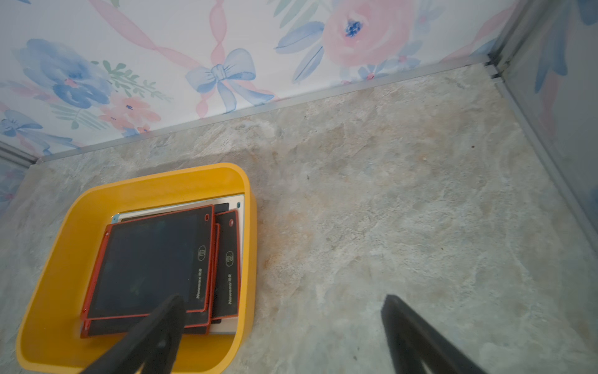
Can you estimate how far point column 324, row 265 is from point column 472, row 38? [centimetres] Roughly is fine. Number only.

43

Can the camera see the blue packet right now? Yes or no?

no

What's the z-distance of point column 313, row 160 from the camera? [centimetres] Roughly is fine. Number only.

37

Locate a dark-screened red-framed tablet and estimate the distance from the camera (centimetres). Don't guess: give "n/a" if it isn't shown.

column 145, row 259, 34 cm

